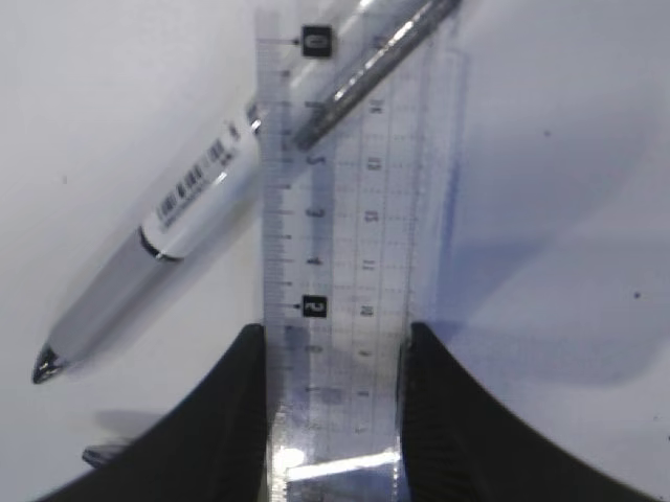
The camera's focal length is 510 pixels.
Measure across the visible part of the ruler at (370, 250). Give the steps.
Actual size ~ 3.7 cm
Endpoints: (264, 252), (436, 249)
Apparent size = sqrt((436 - 264)**2 + (252 - 249)**2) = 172 px
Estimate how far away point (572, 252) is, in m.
0.11
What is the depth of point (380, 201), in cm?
10.0
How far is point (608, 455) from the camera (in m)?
0.13
